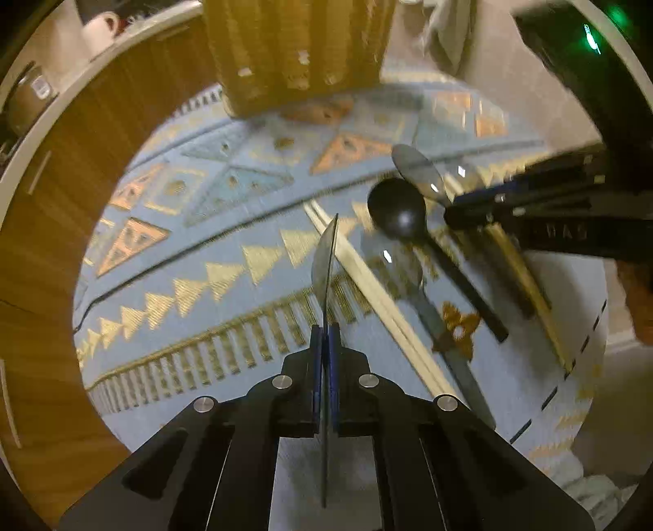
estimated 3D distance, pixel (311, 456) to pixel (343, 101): 30.9 centimeters
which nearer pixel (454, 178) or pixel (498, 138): pixel (454, 178)
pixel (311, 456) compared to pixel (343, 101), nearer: pixel (311, 456)
